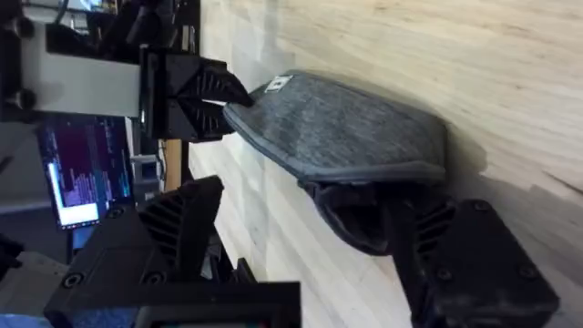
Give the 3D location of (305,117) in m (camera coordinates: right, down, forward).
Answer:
(0.007, -0.029, 0.234)

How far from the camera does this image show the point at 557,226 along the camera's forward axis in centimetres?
16.2

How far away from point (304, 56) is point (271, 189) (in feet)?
0.62

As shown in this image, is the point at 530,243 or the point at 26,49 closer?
the point at 530,243

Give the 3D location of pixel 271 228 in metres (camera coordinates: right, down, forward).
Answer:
(-0.033, 0.098, 0.474)

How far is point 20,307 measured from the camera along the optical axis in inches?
14.00

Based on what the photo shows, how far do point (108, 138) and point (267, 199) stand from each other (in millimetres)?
1449

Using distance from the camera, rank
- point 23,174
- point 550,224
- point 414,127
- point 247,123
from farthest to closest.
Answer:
1. point 23,174
2. point 247,123
3. point 414,127
4. point 550,224

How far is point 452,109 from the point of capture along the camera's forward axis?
20.7cm

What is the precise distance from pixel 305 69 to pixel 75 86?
23.3 cm

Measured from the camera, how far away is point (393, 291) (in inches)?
10.51

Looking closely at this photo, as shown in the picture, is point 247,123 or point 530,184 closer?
point 530,184

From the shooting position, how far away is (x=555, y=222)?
16.3cm

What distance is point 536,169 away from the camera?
0.17m

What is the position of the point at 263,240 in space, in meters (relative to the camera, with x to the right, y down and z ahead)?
(-0.047, 0.122, 0.502)

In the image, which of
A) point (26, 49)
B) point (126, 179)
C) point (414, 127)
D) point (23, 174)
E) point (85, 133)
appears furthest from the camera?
point (23, 174)

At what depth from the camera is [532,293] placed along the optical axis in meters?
0.10

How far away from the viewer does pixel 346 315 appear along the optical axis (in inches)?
12.96

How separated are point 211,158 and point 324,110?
0.54 m

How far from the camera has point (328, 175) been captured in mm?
186

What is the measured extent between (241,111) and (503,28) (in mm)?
200

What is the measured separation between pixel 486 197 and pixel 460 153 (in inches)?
1.17
